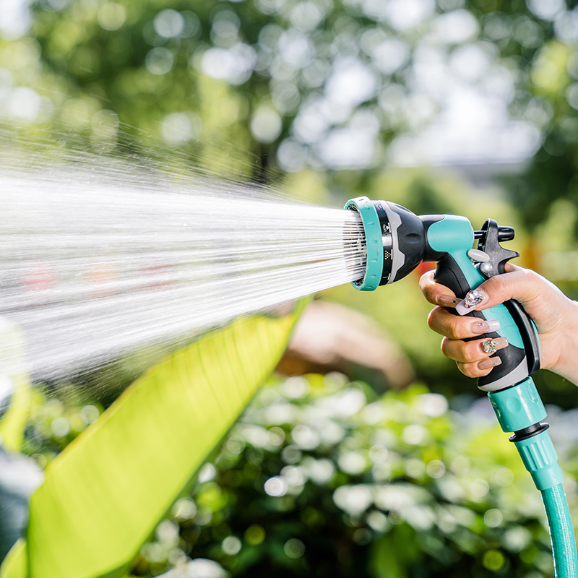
The black rubber grip has a width of 1.6 inches.
The garden hose nozzle near (x=451, y=272) measures 3.5 inches across.
The object referred to as the quick-connect coupling is roughly 2.7 inches long.
